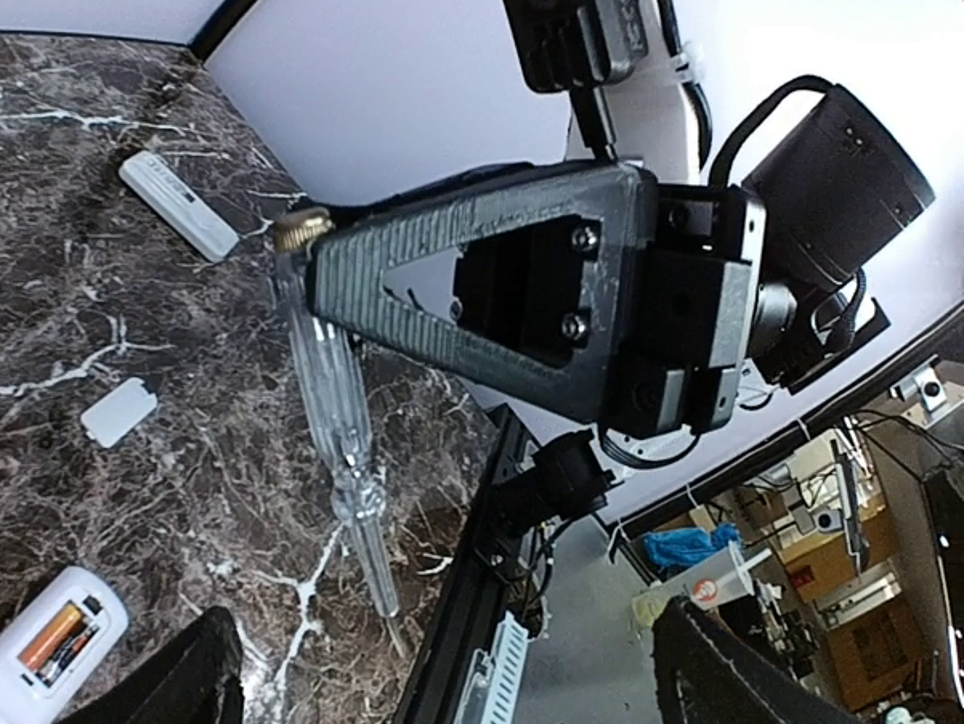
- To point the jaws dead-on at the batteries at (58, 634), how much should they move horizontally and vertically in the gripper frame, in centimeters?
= left: 18.6, then down: 12.1
